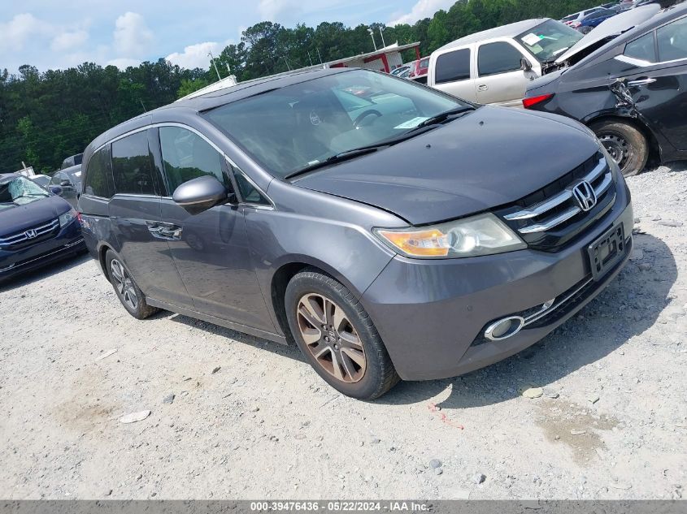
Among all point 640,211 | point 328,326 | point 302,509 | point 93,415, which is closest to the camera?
point 302,509

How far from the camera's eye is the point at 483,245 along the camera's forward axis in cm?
280

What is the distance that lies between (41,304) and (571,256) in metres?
6.76

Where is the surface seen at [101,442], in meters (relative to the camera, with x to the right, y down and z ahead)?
(-1.56, 1.20, 3.87)

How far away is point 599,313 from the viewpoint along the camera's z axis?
3641mm

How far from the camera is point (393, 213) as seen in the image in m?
2.87

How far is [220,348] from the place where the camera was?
4.75m

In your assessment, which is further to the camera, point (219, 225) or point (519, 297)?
point (219, 225)

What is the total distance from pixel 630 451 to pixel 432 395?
1098 millimetres

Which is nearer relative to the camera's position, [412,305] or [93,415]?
[412,305]

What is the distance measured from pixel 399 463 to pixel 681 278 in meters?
2.25

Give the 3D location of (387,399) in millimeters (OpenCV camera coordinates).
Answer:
(251, 818, 3428)

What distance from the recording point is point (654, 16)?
5.92m

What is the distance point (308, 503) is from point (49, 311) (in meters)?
5.47

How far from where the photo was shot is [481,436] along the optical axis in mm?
2926

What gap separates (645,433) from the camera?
2.63m

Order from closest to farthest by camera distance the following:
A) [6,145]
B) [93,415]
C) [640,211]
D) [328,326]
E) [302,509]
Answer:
1. [302,509]
2. [328,326]
3. [93,415]
4. [640,211]
5. [6,145]

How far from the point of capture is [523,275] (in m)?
2.79

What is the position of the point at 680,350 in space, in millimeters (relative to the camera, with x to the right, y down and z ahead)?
(1742, 483, 3096)

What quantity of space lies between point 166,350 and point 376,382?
2.47 m

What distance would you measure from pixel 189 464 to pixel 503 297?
196 centimetres

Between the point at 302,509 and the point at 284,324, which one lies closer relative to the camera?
the point at 302,509

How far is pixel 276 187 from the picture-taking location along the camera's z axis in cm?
338
